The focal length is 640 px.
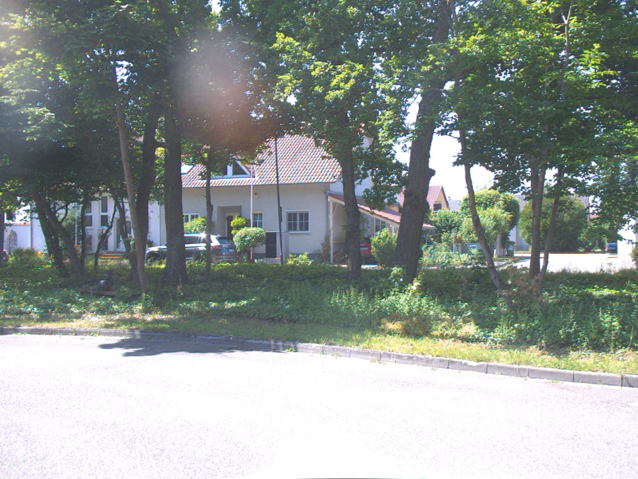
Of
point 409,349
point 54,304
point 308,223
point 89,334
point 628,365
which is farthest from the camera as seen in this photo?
point 308,223

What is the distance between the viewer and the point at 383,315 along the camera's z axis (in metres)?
10.4

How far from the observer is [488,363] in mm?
7807

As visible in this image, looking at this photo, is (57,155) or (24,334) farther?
(57,155)

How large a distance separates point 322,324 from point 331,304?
1169 millimetres

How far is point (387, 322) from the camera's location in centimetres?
1015

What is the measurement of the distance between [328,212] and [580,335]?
87.7ft

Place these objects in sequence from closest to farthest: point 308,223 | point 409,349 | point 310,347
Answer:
point 409,349 → point 310,347 → point 308,223

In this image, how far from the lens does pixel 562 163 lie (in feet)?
33.5

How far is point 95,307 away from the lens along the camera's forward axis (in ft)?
44.5

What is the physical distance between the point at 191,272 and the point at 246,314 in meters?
8.48

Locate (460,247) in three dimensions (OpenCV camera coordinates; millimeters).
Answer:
(8075, 427, 36341)

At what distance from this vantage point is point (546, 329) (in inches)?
341

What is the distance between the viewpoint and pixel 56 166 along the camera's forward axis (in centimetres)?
1785

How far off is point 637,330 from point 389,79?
5.08 meters

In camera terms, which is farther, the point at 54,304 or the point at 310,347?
the point at 54,304

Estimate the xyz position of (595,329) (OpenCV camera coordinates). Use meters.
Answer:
(3.62, 1.12, 8.28)

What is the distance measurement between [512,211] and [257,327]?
37124 millimetres

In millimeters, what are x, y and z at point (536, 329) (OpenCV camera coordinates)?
(3006, 1186, 8775)

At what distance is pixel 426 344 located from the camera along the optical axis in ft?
29.4

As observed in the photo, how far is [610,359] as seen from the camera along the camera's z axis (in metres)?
7.45

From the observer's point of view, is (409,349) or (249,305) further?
(249,305)

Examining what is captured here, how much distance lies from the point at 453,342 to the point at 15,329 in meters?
8.03
